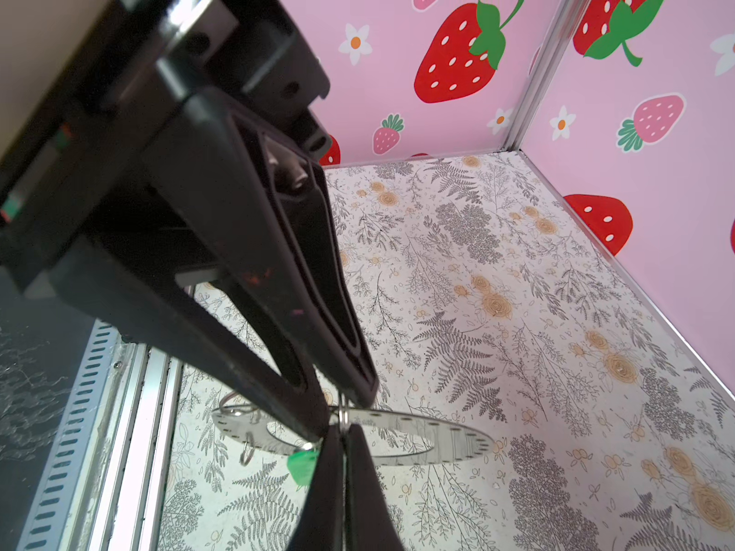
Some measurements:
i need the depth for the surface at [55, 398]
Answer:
Roughly 36.6 centimeters
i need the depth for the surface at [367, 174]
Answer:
Roughly 67.3 centimeters
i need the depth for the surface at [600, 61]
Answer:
Roughly 58.3 centimeters
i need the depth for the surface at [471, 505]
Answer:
Roughly 35.1 centimeters
